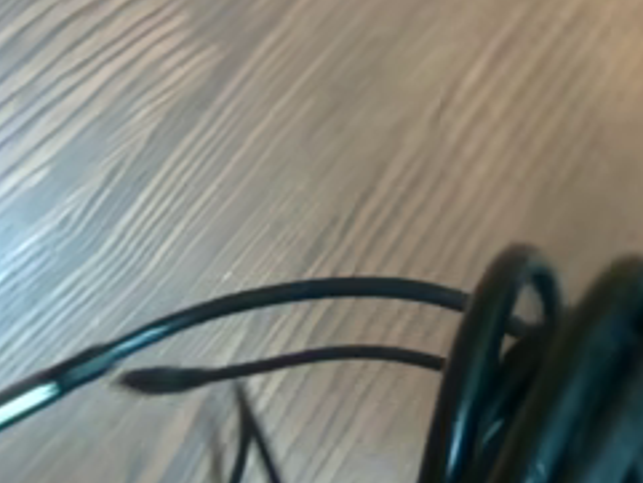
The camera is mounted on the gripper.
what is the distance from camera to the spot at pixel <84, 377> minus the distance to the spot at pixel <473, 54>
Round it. approximately -9 cm
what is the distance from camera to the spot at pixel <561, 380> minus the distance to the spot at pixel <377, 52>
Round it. approximately -38 cm
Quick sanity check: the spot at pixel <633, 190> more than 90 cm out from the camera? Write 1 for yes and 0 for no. 0
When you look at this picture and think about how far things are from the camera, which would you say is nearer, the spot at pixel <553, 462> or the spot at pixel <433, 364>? the spot at pixel <553, 462>
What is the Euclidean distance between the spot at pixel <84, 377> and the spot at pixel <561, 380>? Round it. approximately 33 cm
